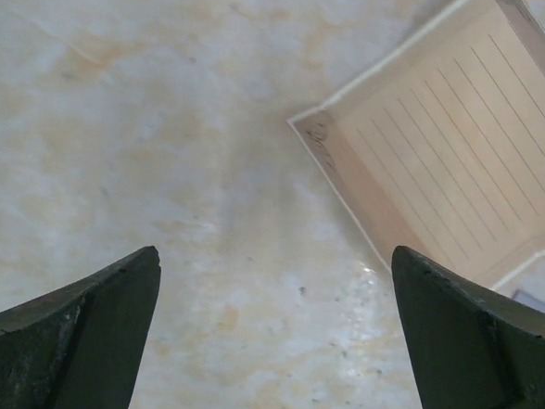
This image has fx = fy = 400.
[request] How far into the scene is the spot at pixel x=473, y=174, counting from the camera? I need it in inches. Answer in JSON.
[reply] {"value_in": 11.2}
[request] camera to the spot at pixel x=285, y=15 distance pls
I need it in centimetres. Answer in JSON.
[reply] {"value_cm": 27.9}
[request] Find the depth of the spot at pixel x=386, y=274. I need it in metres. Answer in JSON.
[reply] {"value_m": 0.288}
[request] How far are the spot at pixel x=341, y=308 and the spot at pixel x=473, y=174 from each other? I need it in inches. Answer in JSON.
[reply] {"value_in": 5.4}
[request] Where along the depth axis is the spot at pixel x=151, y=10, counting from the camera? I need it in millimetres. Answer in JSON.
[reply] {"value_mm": 279}
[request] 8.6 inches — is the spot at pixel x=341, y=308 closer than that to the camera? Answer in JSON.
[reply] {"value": false}
